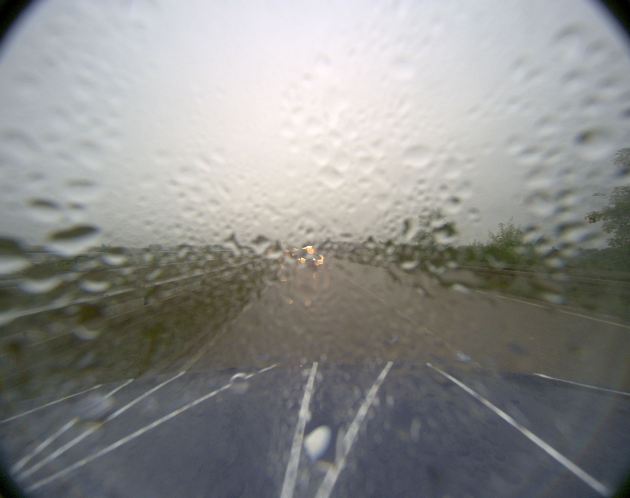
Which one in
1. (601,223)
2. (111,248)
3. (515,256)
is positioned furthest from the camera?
(111,248)

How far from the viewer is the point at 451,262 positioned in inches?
421

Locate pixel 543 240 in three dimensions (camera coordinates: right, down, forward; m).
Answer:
(12.85, -0.60, 12.48)

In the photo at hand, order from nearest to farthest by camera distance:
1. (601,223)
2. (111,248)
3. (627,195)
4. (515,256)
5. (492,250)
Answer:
(601,223) → (627,195) → (515,256) → (492,250) → (111,248)

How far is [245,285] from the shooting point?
8957 millimetres

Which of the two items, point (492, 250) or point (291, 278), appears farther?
point (492, 250)

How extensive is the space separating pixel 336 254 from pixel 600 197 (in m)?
31.0

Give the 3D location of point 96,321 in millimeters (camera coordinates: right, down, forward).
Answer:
(-2775, 882, 2798)

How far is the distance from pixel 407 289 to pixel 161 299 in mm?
8095

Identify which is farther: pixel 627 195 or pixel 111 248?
pixel 111 248

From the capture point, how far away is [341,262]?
27.2m

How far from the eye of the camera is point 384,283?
1016 cm

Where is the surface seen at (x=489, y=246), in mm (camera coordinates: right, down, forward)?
(11228, -329, 14317)

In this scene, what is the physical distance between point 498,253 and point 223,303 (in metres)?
15.7

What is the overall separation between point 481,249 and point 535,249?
2.51m

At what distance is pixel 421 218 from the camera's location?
2034 cm

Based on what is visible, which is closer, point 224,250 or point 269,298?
point 269,298

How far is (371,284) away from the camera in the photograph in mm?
10017

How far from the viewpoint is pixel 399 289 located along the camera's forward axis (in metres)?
8.63

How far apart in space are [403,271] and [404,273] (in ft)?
1.19

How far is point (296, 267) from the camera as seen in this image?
19276 mm

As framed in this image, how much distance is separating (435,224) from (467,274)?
436 inches

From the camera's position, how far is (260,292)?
28.1ft
